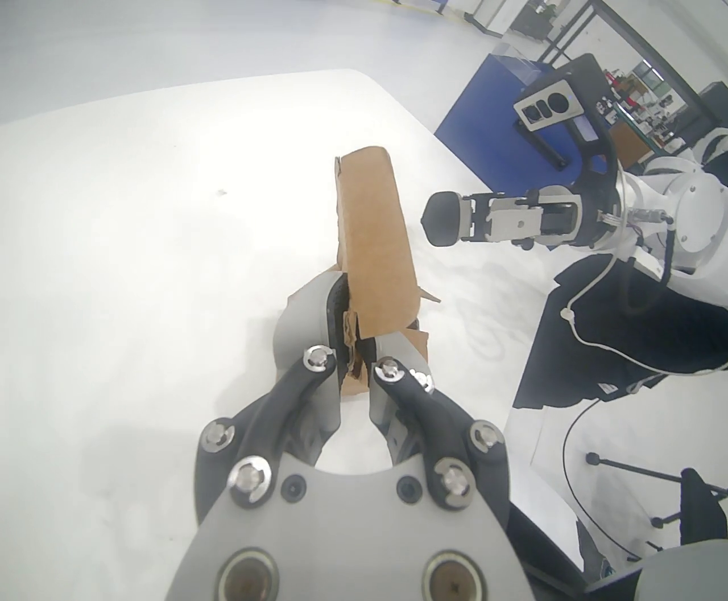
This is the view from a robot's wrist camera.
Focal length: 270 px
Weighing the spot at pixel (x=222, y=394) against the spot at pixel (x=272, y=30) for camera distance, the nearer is the spot at pixel (x=222, y=394).
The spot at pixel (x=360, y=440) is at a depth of 24.0 cm.
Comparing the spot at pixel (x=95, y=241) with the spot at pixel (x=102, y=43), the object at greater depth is the spot at pixel (x=102, y=43).
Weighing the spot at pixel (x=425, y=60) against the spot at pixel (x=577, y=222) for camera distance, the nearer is the spot at pixel (x=577, y=222).
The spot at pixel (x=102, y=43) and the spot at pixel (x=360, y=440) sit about 216.2 cm from each other.
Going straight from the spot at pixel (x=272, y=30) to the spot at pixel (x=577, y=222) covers 262.3 cm.
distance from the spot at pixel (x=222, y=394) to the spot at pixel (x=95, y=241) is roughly 17.7 cm
